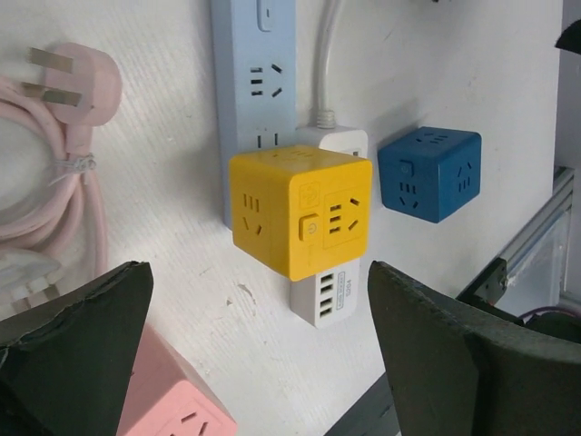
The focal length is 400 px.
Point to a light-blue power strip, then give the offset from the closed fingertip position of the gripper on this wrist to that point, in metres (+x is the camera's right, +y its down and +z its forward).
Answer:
(256, 54), offset (-0.005, -0.115, 0.081)

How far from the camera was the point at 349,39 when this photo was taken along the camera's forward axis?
0.993ft

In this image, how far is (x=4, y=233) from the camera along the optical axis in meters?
0.19

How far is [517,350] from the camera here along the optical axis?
70mm

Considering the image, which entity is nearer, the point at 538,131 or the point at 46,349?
the point at 46,349

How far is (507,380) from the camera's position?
68 millimetres

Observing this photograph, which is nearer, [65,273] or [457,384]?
[457,384]

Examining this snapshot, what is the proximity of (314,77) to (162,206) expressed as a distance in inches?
5.67

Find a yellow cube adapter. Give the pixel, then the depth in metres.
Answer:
(298,213), 0.202 metres

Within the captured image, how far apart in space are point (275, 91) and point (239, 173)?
0.06m

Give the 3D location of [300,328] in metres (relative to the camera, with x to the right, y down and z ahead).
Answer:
(0.007, 0.100, 0.360)

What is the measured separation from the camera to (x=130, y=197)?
0.23m

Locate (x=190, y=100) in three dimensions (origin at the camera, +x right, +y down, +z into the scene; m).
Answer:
(-0.063, -0.072, 0.240)

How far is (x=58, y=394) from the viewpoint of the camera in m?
0.08

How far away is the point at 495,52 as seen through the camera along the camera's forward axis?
0.42 metres

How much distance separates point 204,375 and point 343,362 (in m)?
0.17

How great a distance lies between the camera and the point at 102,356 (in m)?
0.10

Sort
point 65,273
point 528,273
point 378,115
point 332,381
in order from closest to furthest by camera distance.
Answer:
1. point 65,273
2. point 378,115
3. point 332,381
4. point 528,273
